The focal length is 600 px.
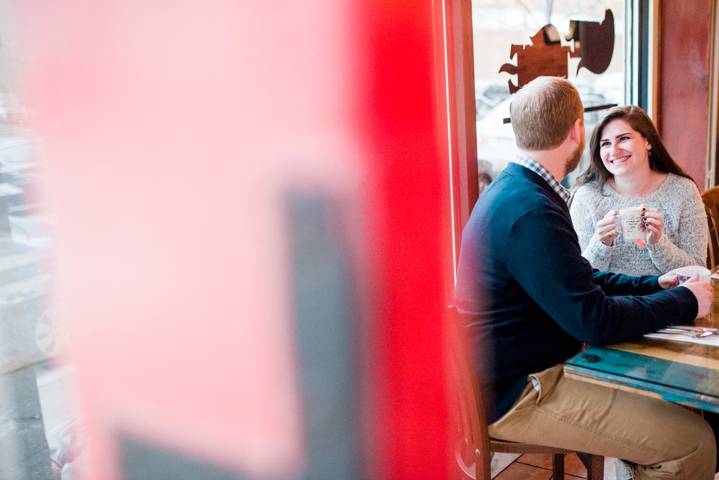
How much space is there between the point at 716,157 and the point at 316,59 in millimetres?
3633

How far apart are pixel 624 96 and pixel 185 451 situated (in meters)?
3.45

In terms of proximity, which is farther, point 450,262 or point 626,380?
point 450,262

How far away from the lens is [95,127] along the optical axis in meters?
1.17

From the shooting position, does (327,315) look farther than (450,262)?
No

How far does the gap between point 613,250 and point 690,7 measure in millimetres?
2421

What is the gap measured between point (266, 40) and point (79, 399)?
94cm

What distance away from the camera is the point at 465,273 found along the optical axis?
1.74 m

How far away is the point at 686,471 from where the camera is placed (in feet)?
5.08

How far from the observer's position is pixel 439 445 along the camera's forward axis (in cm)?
217

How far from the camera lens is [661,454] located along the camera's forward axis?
1.56 meters

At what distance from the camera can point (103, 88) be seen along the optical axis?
118 cm

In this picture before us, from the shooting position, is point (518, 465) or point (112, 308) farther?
point (518, 465)

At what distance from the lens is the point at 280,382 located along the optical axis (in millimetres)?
1595

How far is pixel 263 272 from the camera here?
5.03 ft

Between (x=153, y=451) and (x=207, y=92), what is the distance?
0.81 m

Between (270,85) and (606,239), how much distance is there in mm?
1323

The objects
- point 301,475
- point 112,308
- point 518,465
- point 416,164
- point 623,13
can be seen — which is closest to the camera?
point 112,308

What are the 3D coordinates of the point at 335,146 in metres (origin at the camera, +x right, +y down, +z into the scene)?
(-0.07, -0.27, 1.74)

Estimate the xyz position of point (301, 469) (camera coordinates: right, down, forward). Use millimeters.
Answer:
(-161, 637, 1671)

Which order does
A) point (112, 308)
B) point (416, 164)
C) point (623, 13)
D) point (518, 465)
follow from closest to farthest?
point (112, 308) → point (416, 164) → point (518, 465) → point (623, 13)

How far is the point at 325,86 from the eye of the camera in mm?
1692

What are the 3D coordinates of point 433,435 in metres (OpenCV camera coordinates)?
(0.26, 0.69, 2.14)
